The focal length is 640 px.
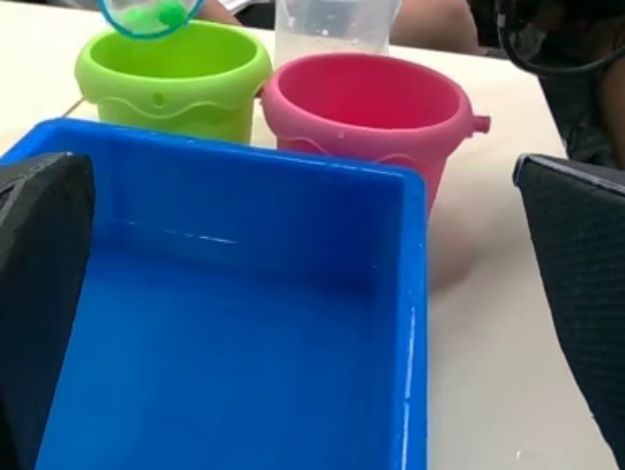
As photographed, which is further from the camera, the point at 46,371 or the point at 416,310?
the point at 416,310

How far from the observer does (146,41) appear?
38.4 cm

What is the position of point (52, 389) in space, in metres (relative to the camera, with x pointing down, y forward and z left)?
(0.019, 0.076, 0.032)

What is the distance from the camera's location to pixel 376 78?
1.167ft

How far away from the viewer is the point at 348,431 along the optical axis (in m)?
0.253

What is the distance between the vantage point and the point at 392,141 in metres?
0.302

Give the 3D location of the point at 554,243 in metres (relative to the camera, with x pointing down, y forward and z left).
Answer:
(0.001, 0.092, -0.034)

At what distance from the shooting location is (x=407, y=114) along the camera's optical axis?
0.357m

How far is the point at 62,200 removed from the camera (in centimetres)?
8.0

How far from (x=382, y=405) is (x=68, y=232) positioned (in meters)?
0.152

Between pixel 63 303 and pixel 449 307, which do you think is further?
pixel 449 307

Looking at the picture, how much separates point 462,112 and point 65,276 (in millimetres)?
264

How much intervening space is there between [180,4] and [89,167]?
29.8cm

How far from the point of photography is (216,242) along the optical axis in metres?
0.322

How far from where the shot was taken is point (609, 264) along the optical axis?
3.05 inches

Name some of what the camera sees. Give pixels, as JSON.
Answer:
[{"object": "buckets", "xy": [175, 73]}, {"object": "tub", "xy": [232, 367]}]

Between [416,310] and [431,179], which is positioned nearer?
[416,310]
